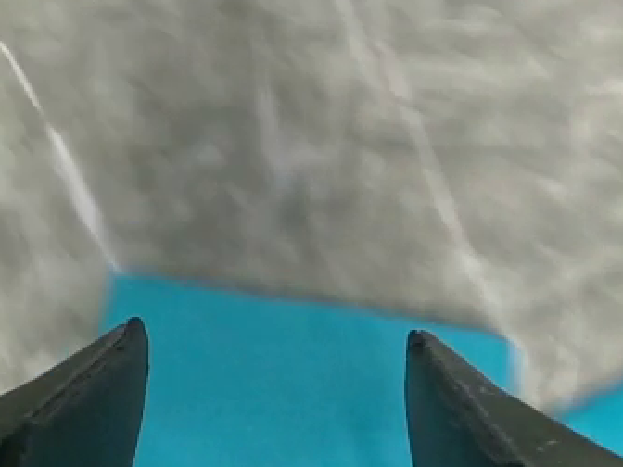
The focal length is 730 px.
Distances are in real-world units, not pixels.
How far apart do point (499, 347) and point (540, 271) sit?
0.033 meters

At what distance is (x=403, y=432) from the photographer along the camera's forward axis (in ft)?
0.837

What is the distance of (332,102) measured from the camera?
0.234 m

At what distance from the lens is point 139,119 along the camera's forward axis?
0.698 ft

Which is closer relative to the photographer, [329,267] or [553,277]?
[329,267]

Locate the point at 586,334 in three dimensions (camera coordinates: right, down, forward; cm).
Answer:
(10.8, 4.0, 28.5)

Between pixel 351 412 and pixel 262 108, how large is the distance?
10.5cm

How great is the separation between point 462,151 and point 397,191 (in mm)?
29

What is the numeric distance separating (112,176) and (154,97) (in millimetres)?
26

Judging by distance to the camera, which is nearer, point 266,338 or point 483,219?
point 266,338

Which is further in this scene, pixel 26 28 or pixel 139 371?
pixel 26 28

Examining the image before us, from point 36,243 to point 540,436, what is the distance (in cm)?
15.9

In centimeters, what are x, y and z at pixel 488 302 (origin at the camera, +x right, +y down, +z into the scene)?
(6.5, 2.6, 26.6)

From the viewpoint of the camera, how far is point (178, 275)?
0.728 feet

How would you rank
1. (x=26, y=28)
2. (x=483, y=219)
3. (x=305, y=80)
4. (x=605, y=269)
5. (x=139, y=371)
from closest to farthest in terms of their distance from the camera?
1. (x=139, y=371)
2. (x=26, y=28)
3. (x=305, y=80)
4. (x=483, y=219)
5. (x=605, y=269)

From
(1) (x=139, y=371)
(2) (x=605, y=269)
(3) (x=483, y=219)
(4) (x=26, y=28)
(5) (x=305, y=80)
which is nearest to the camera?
(1) (x=139, y=371)

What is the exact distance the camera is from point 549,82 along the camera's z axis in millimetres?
264

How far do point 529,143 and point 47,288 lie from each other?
0.564 feet

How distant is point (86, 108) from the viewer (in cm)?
20.7

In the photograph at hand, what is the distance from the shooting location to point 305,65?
0.230 metres

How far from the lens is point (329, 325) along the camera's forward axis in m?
0.240

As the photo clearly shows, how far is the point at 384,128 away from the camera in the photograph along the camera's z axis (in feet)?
0.794

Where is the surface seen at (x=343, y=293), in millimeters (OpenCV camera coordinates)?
(11, 20, 243)
